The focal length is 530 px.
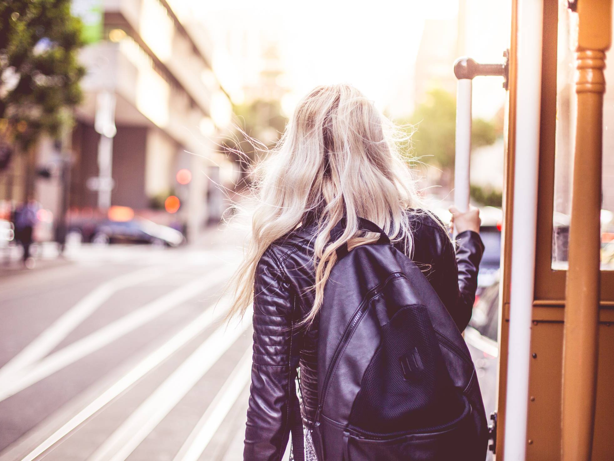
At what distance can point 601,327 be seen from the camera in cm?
190

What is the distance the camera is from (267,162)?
202 cm

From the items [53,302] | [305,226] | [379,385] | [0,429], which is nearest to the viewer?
[379,385]

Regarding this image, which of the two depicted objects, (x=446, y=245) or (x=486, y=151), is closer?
(x=446, y=245)

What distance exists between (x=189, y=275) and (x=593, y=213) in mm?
13426

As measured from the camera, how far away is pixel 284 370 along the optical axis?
1.55 meters

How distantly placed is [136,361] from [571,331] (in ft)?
17.4

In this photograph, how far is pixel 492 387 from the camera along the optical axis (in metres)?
3.55

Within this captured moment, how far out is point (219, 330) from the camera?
7426mm

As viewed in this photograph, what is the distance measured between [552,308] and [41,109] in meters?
14.0

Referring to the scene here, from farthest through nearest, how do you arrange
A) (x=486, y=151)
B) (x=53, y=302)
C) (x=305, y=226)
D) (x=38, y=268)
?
1. (x=486, y=151)
2. (x=38, y=268)
3. (x=53, y=302)
4. (x=305, y=226)

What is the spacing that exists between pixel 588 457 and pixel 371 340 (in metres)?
0.75

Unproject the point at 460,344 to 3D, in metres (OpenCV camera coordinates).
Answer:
(0.40, 0.30, 1.39)

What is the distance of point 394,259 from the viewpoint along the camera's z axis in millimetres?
1440

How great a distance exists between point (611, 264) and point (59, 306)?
878 centimetres

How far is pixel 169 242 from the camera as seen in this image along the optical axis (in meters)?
25.0

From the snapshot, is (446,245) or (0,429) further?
(0,429)

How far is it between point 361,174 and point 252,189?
2.87 ft

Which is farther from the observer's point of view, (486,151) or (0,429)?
(486,151)

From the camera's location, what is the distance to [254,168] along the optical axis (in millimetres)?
2299

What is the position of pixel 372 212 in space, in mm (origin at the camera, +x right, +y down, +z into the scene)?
(200, -56, 1642)

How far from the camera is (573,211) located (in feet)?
4.98

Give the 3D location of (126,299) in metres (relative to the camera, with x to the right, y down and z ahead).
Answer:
(-3.39, 1.30, 9.95)
